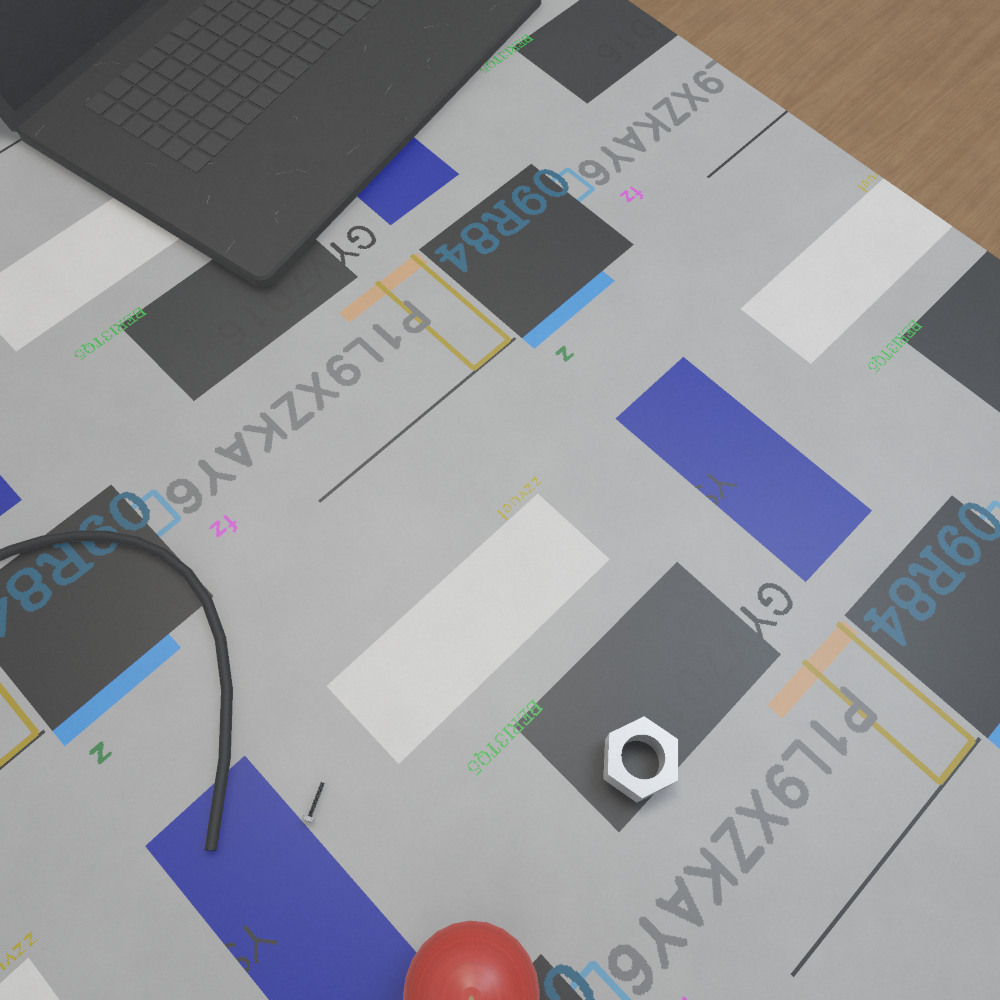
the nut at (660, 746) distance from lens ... 22 inches
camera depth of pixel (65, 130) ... 28 inches
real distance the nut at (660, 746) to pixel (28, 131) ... 25 inches
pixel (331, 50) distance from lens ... 30 inches
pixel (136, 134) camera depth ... 28 inches
